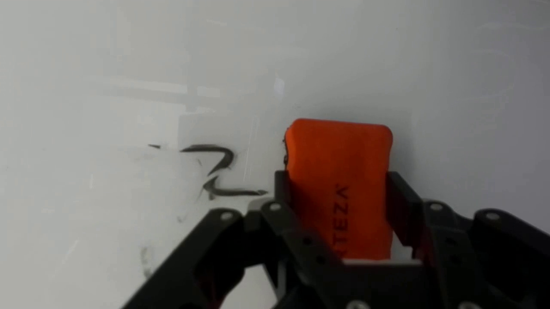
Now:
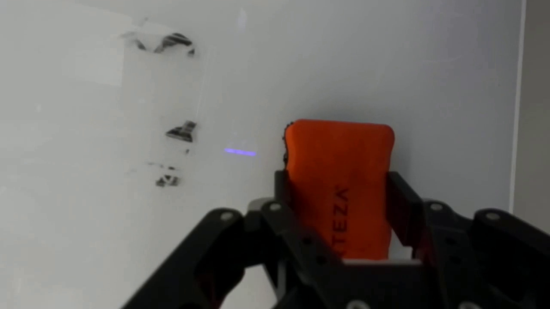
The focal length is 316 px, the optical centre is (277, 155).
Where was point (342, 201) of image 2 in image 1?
moved
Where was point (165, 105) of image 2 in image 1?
hidden
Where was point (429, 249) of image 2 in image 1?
on the gripper
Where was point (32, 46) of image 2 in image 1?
hidden
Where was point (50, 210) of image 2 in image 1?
out of view
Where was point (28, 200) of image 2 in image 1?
out of view
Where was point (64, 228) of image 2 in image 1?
out of view
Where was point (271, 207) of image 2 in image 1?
on the gripper
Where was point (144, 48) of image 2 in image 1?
hidden
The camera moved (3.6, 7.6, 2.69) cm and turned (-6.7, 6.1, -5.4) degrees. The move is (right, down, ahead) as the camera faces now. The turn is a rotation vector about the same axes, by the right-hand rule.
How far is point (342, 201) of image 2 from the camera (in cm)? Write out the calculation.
In image 1: it moved, so can't triangulate
Depth: about 14.9 cm
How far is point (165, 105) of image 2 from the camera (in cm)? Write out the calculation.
In image 1: hidden, so can't triangulate
Depth: about 15.2 cm
